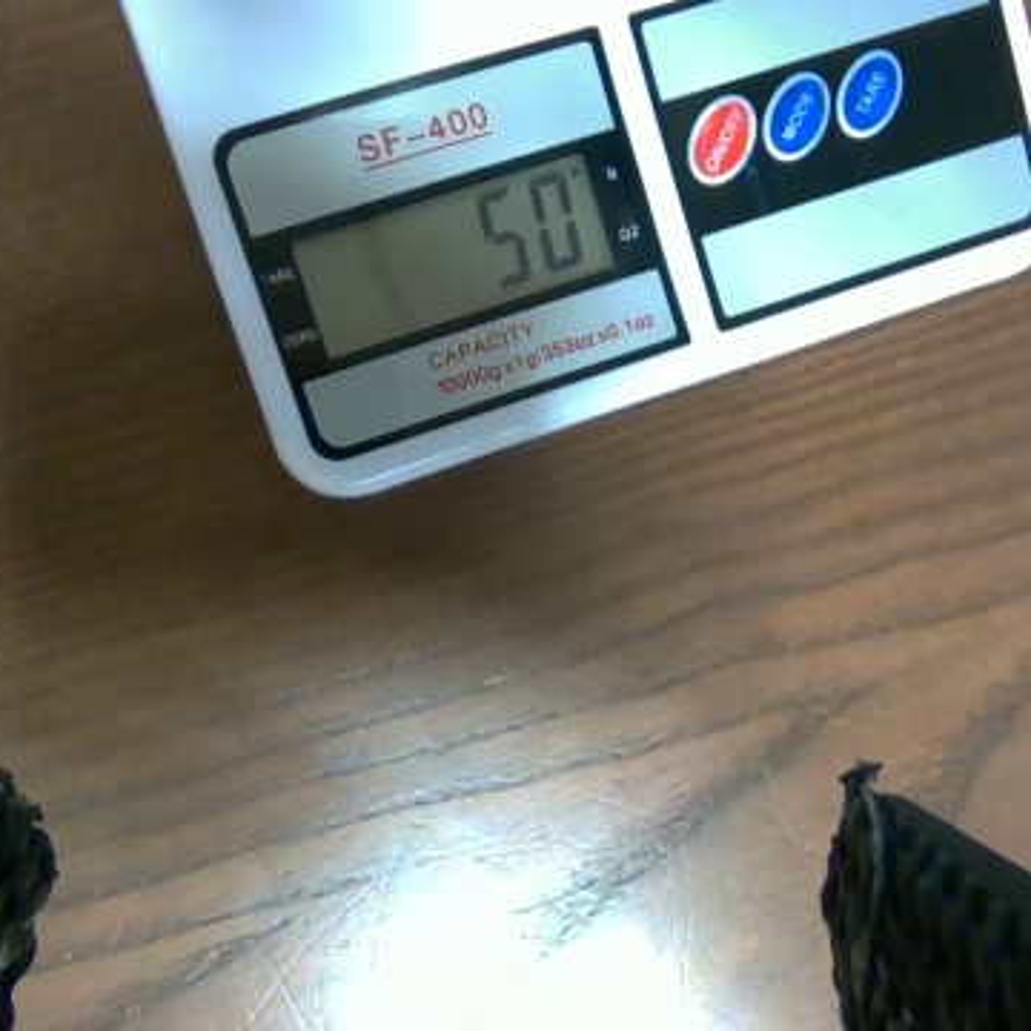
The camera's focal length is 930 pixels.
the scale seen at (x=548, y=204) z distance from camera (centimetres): 15
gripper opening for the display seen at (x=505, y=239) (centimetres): 2
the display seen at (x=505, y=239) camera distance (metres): 0.15
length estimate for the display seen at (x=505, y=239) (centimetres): 5
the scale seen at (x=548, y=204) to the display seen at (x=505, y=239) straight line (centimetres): 1
